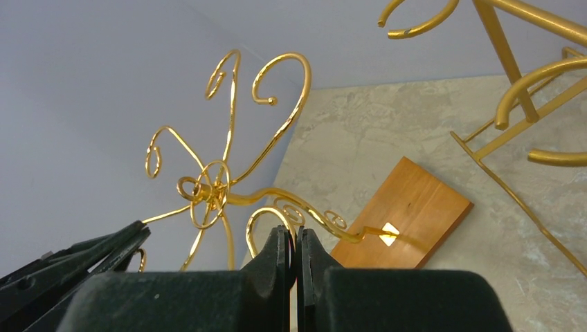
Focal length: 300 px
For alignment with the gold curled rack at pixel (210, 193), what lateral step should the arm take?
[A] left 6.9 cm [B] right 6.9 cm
[A]
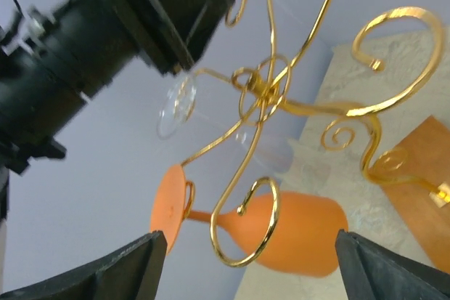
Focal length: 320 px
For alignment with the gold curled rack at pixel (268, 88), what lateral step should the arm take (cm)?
Right 1.3 cm
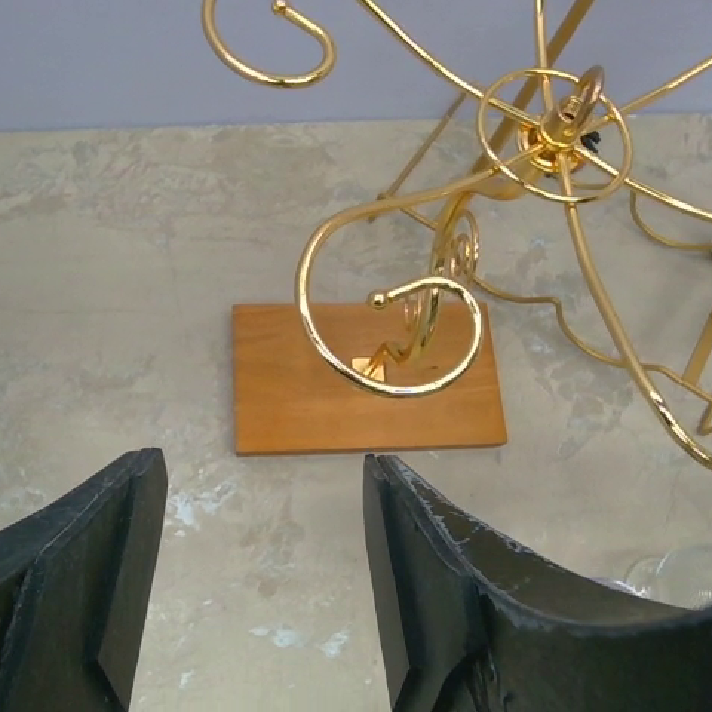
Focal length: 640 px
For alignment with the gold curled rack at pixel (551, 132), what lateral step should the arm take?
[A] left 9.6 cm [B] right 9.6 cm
[B]
